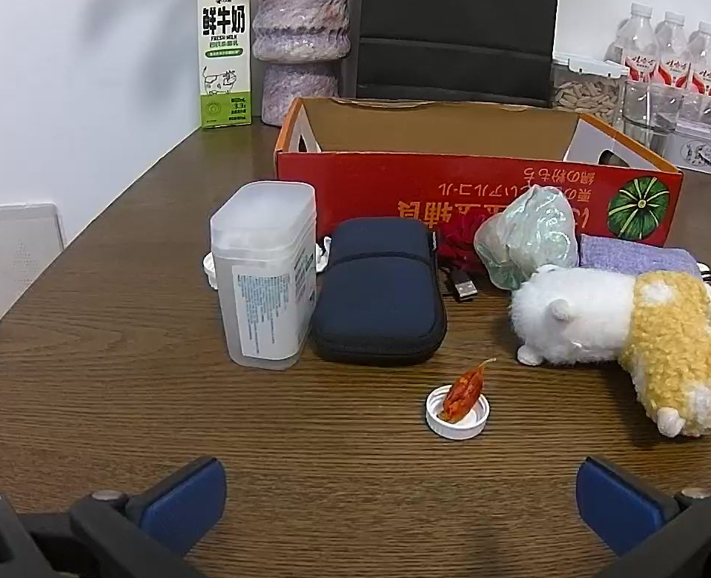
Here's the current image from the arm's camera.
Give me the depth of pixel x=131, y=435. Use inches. ~9.8 inches
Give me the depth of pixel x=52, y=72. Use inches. ~32.2 inches
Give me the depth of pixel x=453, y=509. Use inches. ~8.5 inches
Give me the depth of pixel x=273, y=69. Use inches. ~27.9 inches
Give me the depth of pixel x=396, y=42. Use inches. ~26.5 inches
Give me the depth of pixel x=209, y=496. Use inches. ~5.2 inches
